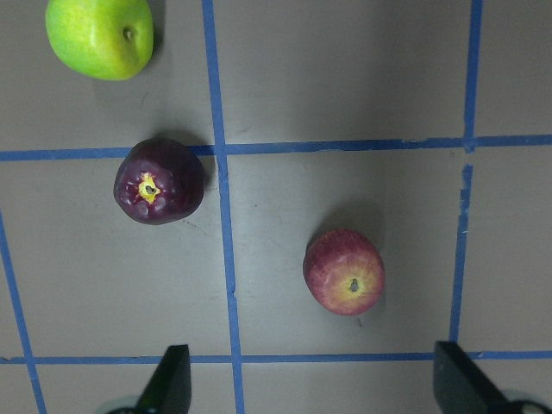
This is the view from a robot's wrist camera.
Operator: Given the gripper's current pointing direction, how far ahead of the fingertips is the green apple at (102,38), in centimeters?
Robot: Approx. 16.3 centimeters.
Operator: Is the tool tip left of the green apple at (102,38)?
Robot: no
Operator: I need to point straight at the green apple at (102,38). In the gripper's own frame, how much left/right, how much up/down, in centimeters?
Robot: 14.8 centimeters to the left, 17.0 centimeters up.
